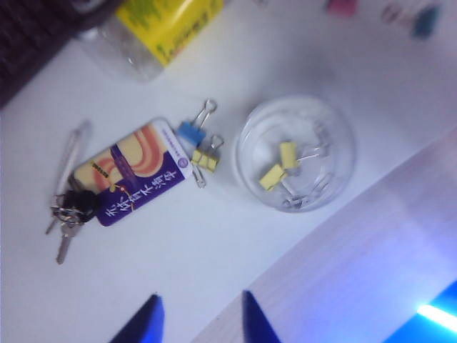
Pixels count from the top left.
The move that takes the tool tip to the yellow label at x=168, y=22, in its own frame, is 52 millimetres to the left, 56 millimetres up and 250 millimetres forward.
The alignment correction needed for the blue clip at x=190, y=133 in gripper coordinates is 38 millimetres to the left and 46 millimetres down.
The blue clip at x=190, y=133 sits 248 millimetres from the gripper's fingertips.
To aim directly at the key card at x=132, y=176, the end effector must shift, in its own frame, down.
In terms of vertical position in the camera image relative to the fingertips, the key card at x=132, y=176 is further up.
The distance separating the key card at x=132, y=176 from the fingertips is 258 millimetres.
